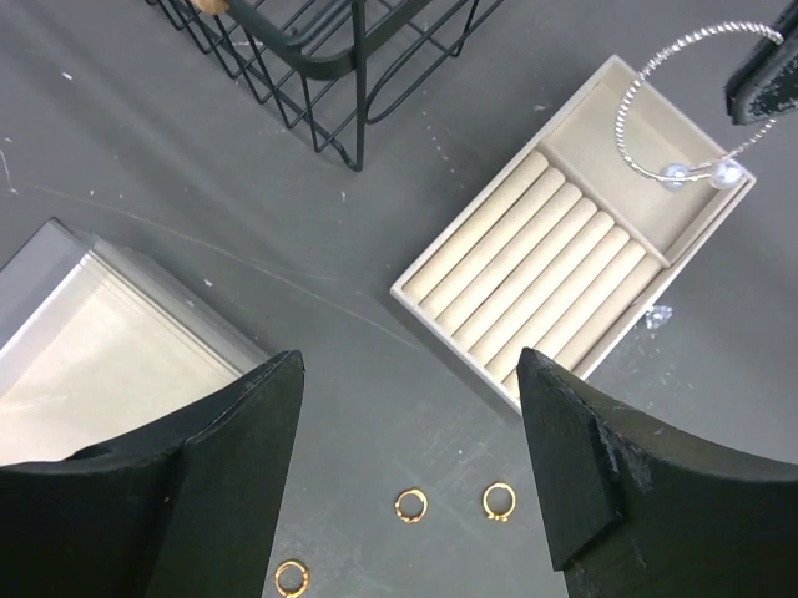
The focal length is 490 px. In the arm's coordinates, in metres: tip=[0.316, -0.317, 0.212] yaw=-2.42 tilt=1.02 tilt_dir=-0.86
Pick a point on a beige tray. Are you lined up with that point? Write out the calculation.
Beige tray: at (566, 248)
Going straight down, the gripper lands at: (404, 369)
Error right in the image: about 0.112 m
Error up in the image: about 0.083 m
Image right, in the arm's axes = (cos(yaw), sin(yaw)) = (cos(-2.42), sin(-2.42)) = (-0.751, -0.661)
Image up, in the arm's axes = (-sin(yaw), cos(yaw)) = (0.661, -0.751)
Move = error right * image right + error up * image up = 0.112 * (-0.751, -0.661) + 0.083 * (0.661, -0.751) = (-0.029, -0.136) m
Goal = tip + move = (0.316, -0.317) + (-0.029, -0.136) = (0.287, -0.453) m
Distance to move = sqrt((-0.029)^2 + (-0.136)^2) = 0.139 m
Lined up (within 0.02 m)? 0.139 >= 0.02, so no
